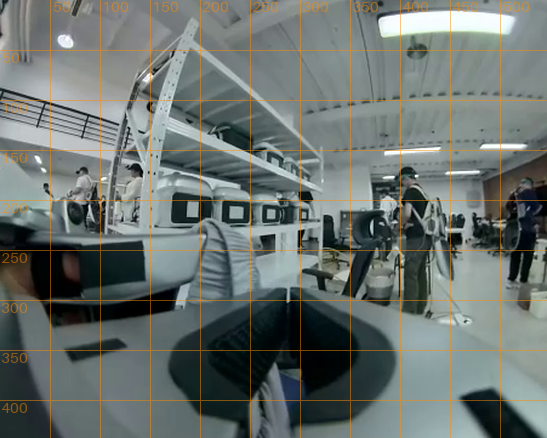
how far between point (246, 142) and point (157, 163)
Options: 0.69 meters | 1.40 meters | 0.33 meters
0.69 meters
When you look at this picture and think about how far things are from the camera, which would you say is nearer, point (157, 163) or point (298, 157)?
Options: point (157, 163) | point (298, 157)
point (157, 163)
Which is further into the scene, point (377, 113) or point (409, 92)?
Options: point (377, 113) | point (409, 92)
point (377, 113)
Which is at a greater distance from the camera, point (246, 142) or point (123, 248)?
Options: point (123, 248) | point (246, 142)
point (246, 142)
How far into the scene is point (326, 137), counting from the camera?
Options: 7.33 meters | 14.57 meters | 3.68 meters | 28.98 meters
3.68 meters
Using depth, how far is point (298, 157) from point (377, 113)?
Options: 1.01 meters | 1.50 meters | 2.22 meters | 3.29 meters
1.50 meters
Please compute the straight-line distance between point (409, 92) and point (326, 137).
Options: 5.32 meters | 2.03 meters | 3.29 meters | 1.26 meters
2.03 meters
